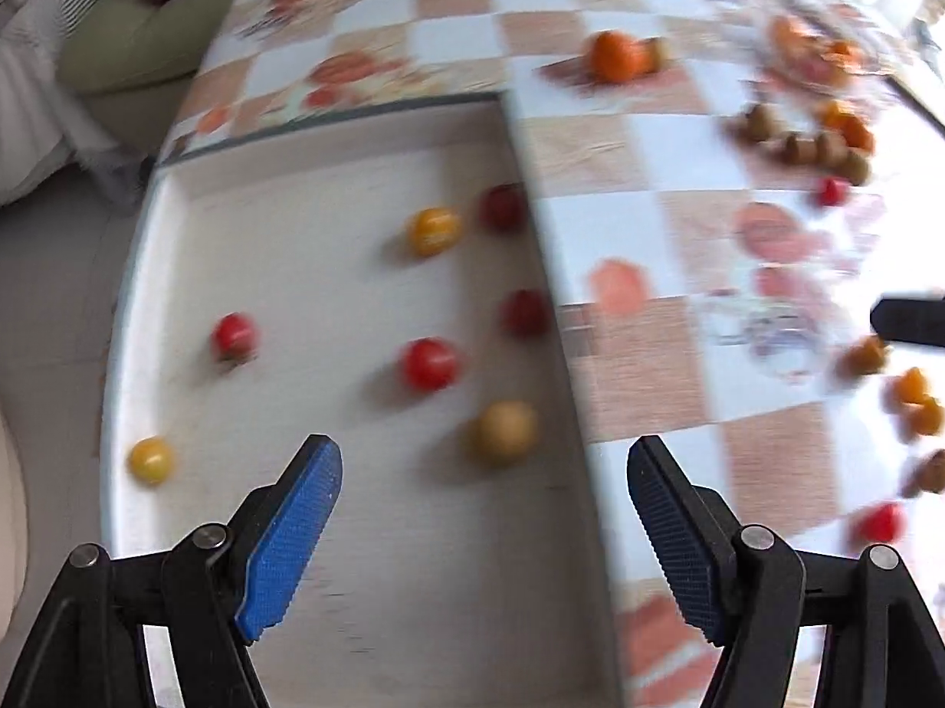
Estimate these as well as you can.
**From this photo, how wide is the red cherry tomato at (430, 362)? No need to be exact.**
23 mm.

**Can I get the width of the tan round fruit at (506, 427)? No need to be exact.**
24 mm.

